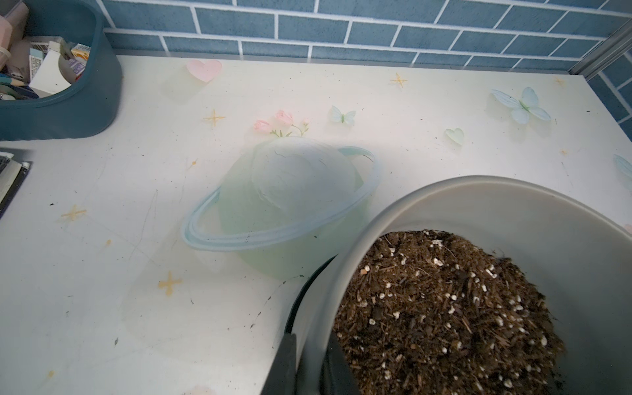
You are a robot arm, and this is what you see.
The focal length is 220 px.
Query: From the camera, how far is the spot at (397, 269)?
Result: around 0.154 metres
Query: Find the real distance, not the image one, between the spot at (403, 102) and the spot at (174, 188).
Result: around 0.379 metres
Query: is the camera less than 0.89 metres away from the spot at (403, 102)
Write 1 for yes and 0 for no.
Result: 1
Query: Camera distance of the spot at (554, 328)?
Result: around 0.149 metres
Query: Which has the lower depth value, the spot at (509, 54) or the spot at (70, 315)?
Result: the spot at (70, 315)
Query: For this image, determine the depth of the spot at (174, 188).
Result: around 0.274 metres
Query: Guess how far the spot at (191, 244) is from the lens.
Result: around 0.253 metres
